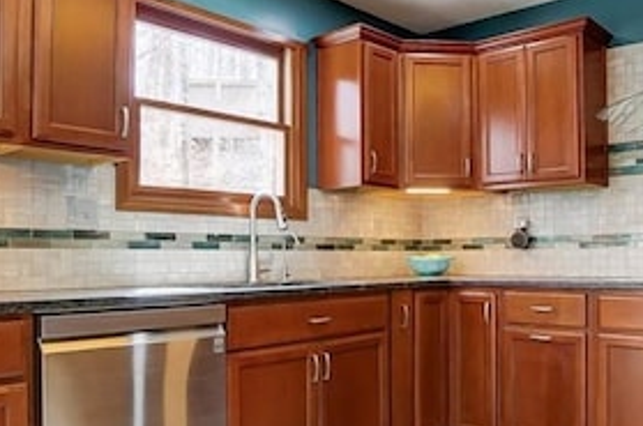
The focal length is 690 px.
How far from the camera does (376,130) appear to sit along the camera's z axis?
3867 mm

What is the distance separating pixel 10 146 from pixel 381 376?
1.87 m

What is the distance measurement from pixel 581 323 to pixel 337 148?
1624 mm

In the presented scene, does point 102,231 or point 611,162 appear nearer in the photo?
point 102,231

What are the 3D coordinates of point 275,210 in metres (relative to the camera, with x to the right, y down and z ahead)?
(-0.22, -0.01, 3.61)

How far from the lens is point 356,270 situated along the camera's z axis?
13.5 feet

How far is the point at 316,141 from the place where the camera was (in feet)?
13.0

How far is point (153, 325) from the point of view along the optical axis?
238 cm

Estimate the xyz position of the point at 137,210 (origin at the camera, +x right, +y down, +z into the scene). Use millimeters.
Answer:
(-790, -2, 3107)

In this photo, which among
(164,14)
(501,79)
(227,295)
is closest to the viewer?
(227,295)

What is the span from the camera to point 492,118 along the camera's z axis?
3935 mm

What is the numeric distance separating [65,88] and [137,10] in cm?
80

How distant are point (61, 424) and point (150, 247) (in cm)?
112

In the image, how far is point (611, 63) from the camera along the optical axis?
377cm

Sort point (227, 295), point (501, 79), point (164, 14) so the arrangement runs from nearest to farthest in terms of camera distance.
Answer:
1. point (227, 295)
2. point (164, 14)
3. point (501, 79)

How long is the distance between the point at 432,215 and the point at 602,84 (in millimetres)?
1366

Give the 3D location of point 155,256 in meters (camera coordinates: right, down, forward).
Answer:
(-0.73, 0.20, 3.16)

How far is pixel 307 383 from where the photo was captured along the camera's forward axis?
2927 mm

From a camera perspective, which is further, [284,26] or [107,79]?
[284,26]

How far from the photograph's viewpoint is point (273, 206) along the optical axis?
3690 mm

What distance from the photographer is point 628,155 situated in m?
3.67

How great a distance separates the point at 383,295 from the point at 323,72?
4.53 feet
